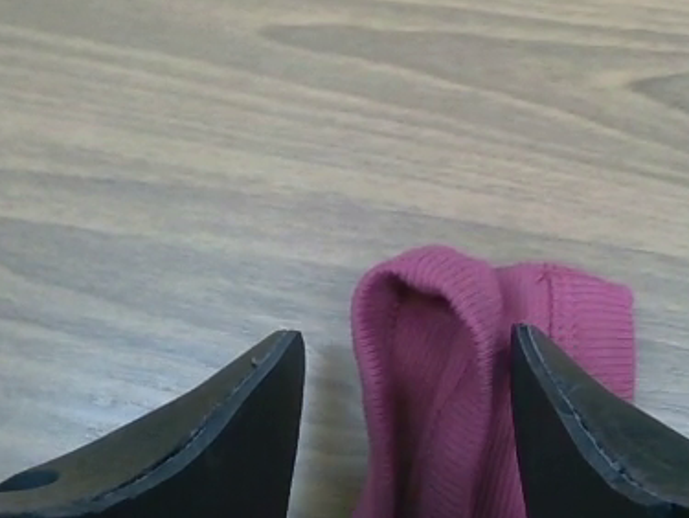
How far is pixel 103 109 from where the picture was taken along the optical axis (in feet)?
0.64

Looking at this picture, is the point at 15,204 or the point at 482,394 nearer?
the point at 482,394

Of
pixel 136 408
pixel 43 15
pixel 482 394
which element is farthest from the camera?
pixel 43 15

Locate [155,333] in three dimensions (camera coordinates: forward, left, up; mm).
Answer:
(179, 44, -18)

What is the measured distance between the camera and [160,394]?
17.5 centimetres

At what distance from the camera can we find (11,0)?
207mm

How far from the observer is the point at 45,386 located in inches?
7.03

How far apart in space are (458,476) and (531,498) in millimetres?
35

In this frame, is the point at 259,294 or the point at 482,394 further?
the point at 259,294

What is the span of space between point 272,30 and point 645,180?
10.6 centimetres

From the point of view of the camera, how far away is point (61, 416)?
176 mm

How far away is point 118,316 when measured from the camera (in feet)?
0.59

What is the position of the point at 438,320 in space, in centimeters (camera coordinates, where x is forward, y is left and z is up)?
(16.0, -2.1, -1.4)

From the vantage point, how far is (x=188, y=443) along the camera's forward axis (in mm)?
90

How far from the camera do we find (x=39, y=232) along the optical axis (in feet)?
0.62

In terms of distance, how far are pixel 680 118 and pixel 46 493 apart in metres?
0.17

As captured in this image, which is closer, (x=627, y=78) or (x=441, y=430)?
(x=441, y=430)

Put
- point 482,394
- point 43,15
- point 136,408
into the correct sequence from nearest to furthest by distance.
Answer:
point 482,394, point 136,408, point 43,15

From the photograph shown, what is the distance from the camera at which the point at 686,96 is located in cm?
18.1

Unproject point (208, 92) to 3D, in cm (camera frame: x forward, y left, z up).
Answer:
(19.4, 3.5, 4.3)

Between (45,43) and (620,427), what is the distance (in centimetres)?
17.9

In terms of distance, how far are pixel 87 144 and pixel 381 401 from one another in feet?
0.34
